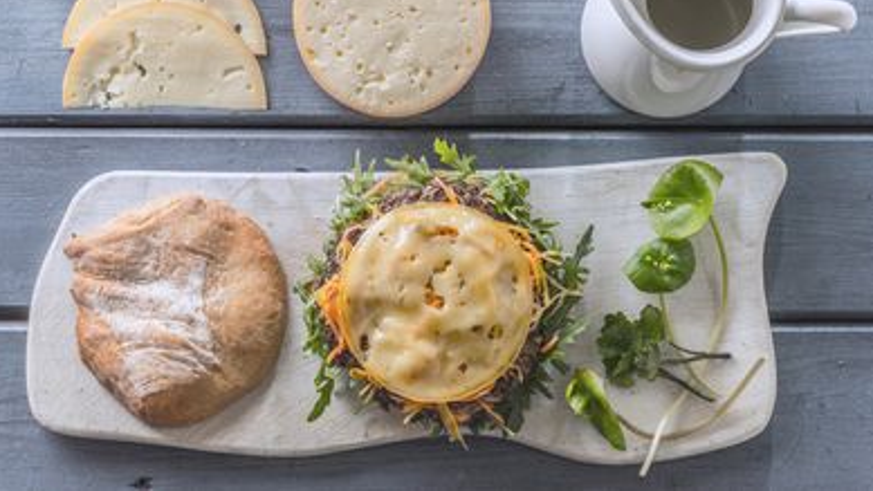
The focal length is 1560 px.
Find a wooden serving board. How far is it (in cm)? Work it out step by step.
Position in the image: (371, 429)
Edge pixels: (28, 341), (761, 294)
Apparent size = √((761 − 28)² + (341 − 294)²) = 735 px
Actual size ≈ 35.1 cm
Distance = focal length × actual size / apparent size = 1560 × 35.1 / 735 = 74.5 cm
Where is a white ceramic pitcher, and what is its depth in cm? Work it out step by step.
Position in the image: (665, 59)
Edge pixels: (582, 50), (847, 3)
Apparent size = √((847 − 582)² + (50 − 3)²) = 269 px
Actual size ≈ 12.0 cm
Distance = focal length × actual size / apparent size = 1560 × 12.0 / 269 = 69.6 cm
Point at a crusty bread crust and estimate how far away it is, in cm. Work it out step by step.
Position in the image: (178, 308)
Edge pixels: (171, 198), (182, 424)
Apparent size = √((182 − 171)² + (424 − 198)²) = 226 px
Actual size ≈ 10.6 cm
Distance = focal length × actual size / apparent size = 1560 × 10.6 / 226 = 73.2 cm
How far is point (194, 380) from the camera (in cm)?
71.5
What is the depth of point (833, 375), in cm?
75.4
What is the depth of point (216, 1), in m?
0.76
